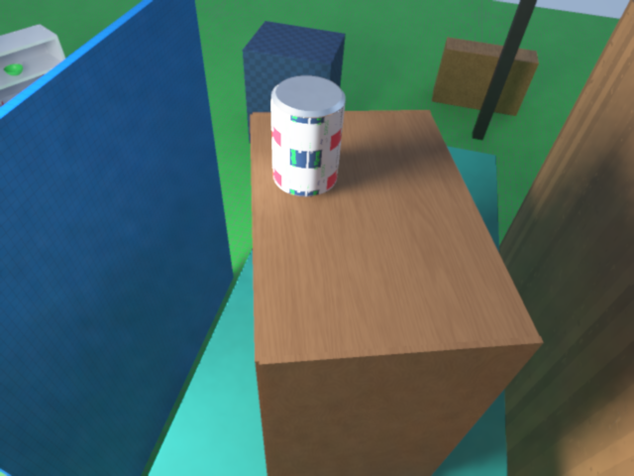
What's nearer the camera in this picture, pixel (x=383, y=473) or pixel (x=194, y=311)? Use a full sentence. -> In this photo, of pixel (x=383, y=473) and pixel (x=194, y=311), the one closer to the camera is pixel (x=383, y=473).
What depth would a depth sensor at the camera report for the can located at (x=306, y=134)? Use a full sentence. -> The can located at (x=306, y=134) has a depth from the camera of 44.3 cm.
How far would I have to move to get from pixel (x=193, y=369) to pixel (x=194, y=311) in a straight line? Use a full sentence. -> The 3D distance between pixel (x=193, y=369) and pixel (x=194, y=311) comes to 26.1 cm.
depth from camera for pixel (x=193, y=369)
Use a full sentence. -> The distance from the camera to pixel (x=193, y=369) is 179.5 cm.
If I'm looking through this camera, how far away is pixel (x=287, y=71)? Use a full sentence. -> From where the picture was taken, pixel (x=287, y=71) is about 237.9 cm away.
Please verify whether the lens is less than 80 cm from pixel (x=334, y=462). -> Yep
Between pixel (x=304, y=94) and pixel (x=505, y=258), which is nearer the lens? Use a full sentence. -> Of pixel (x=505, y=258) and pixel (x=304, y=94), the camera is closer to pixel (x=304, y=94).
